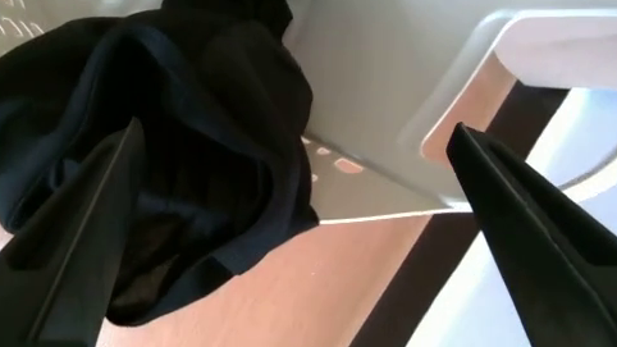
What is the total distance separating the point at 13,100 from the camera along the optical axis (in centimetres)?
16.7

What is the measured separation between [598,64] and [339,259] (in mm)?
434

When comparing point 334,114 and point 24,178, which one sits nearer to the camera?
point 24,178

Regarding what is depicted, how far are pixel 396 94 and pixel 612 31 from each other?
279 millimetres

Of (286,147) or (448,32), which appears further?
(448,32)

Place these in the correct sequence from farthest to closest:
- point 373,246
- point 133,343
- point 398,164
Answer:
1. point 373,246
2. point 133,343
3. point 398,164

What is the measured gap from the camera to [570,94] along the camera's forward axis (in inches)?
24.43

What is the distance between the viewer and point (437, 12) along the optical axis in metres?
0.35

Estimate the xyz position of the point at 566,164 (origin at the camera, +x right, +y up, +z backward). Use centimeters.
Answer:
(34.8, 1.3, -59.7)

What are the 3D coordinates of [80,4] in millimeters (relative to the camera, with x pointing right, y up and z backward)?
(-241, 178, -409)

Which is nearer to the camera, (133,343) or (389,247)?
(133,343)

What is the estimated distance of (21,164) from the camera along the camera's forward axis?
17.5cm

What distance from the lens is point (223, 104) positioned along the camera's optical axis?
0.23 m

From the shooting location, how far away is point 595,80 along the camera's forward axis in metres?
0.56

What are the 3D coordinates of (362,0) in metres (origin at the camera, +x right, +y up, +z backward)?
(0.053, 0.172, -0.414)

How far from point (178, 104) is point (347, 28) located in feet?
0.83

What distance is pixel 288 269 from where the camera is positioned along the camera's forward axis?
657mm

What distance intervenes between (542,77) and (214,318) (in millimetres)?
596

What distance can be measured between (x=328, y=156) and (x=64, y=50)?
188 millimetres

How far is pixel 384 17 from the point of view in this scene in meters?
0.39

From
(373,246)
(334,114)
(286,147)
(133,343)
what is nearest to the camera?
(286,147)

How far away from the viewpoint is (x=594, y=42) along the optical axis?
1.591 ft

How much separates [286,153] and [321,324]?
56.5cm
